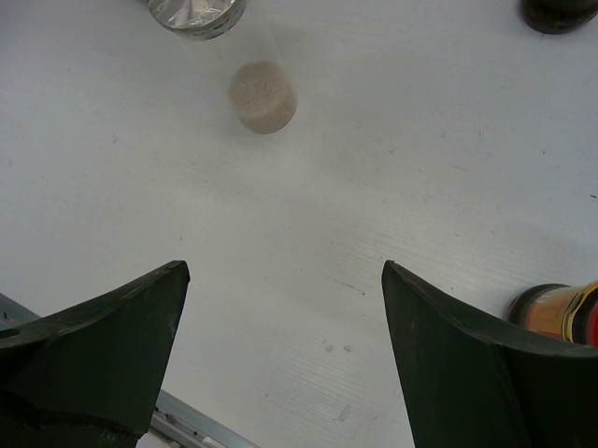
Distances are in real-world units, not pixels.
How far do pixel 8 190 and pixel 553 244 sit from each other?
565 millimetres

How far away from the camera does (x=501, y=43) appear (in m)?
0.334

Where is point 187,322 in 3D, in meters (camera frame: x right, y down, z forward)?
(-0.106, 0.088, 0.345)

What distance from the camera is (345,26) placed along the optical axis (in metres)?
0.372

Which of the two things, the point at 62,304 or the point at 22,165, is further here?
the point at 22,165

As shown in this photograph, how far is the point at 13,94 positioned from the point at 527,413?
593mm

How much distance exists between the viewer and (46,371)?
0.066 metres

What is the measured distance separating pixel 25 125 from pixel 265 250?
0.348m

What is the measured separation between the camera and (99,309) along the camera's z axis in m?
0.092

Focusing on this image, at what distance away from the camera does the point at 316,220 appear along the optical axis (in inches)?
13.30

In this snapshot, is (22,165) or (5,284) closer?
(5,284)

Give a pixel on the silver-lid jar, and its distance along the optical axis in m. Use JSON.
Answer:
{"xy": [201, 14], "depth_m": 0.221}

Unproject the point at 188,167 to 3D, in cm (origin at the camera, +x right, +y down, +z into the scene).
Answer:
(-11.5, -6.4, 37.8)

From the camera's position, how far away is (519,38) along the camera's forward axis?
13.04 inches

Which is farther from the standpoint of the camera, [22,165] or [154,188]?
[22,165]

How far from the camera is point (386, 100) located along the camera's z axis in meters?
0.347

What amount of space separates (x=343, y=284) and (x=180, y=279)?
0.651 feet

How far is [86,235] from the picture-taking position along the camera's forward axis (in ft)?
1.275
